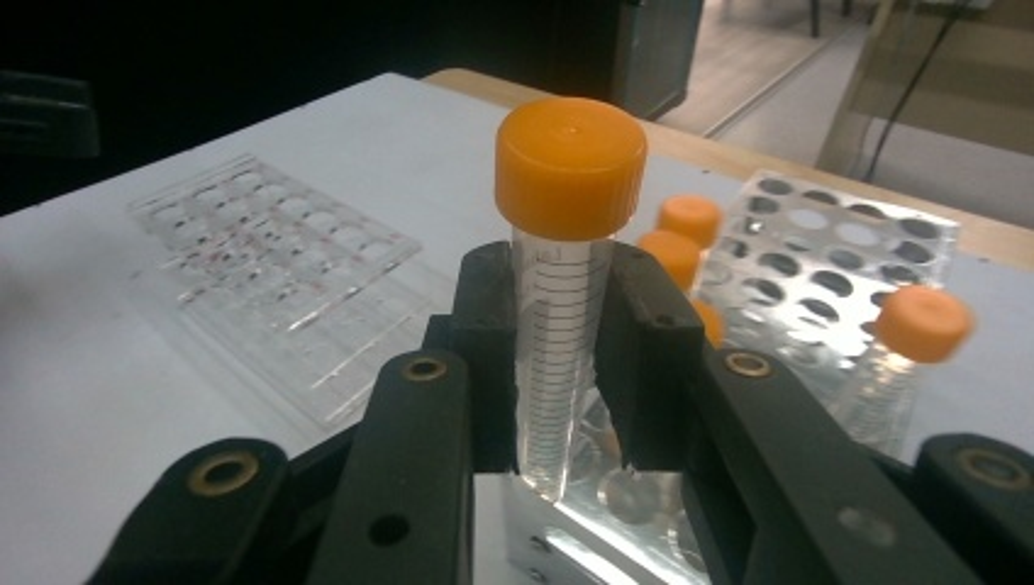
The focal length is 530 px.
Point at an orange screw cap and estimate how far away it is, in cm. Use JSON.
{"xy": [691, 213], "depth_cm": 17.8}
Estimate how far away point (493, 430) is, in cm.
8.1
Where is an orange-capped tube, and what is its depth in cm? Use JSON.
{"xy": [569, 140], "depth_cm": 6.5}
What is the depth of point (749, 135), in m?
2.099
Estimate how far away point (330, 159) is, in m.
0.480
